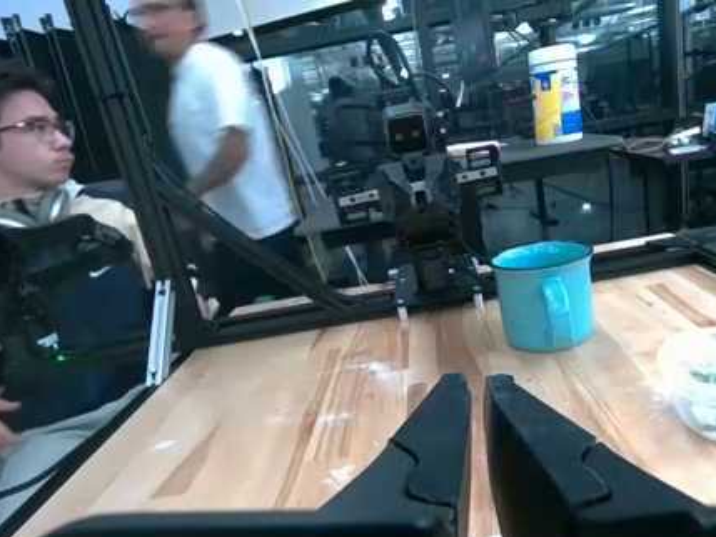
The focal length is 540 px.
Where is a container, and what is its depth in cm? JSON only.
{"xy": [539, 269], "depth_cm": 53.8}
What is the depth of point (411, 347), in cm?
65.3
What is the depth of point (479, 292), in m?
0.766
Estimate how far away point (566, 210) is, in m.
2.756
